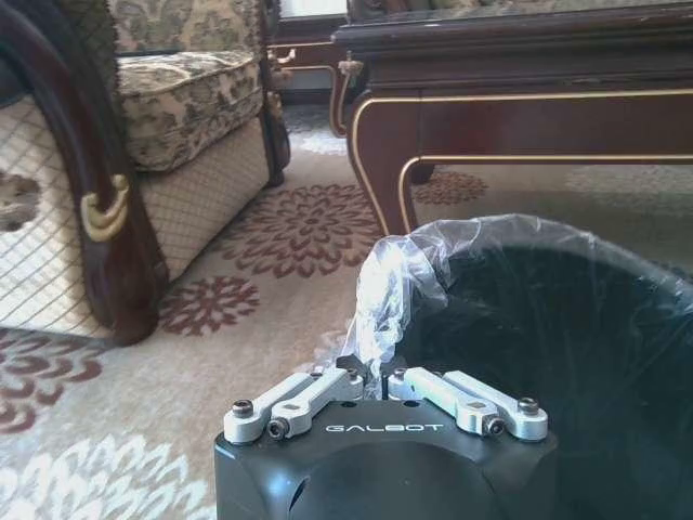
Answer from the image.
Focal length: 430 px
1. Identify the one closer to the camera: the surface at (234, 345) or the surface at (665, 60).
the surface at (665, 60)
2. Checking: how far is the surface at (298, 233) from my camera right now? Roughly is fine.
1185 mm
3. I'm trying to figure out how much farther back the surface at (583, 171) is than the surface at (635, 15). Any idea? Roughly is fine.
911 mm
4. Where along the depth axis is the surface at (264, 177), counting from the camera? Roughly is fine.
1379 mm
